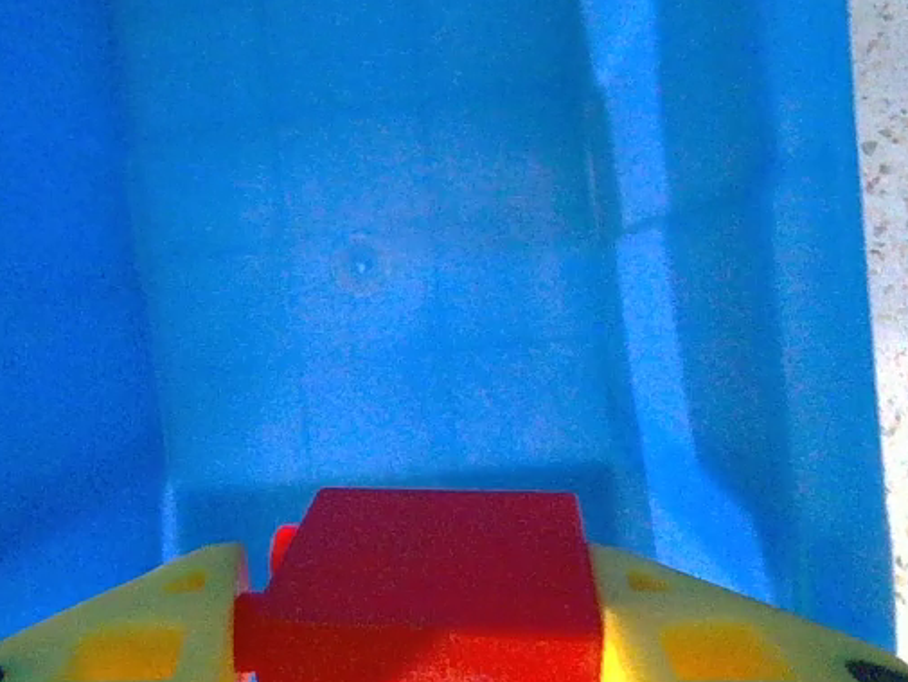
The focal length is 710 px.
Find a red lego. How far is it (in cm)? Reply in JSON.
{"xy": [428, 621], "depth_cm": 7.4}
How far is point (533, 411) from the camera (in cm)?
18.9
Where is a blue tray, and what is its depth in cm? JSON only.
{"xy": [484, 168], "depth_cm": 18.5}
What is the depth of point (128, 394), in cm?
18.2
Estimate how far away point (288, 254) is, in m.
0.192
